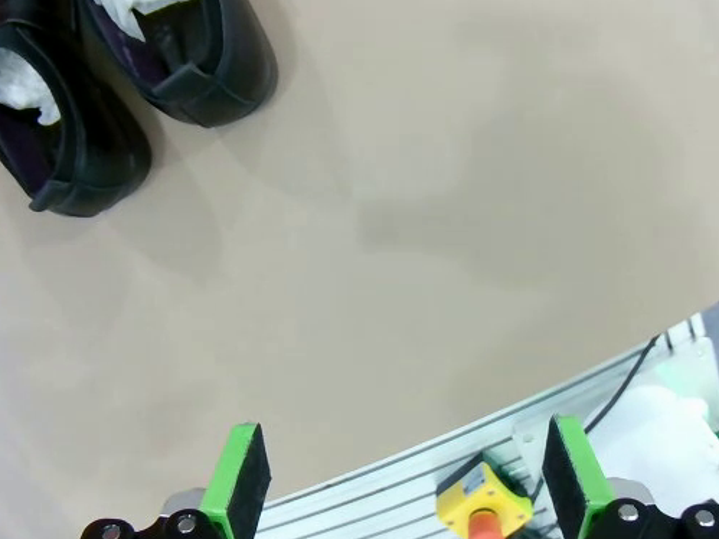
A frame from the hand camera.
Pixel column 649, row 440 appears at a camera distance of forty-three centimetres.
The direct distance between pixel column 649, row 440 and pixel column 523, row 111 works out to thirty-four centimetres.
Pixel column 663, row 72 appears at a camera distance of twenty-nine centimetres.
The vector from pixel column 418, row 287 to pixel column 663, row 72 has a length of twenty-three centimetres.
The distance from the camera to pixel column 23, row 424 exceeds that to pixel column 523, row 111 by eleven centimetres.
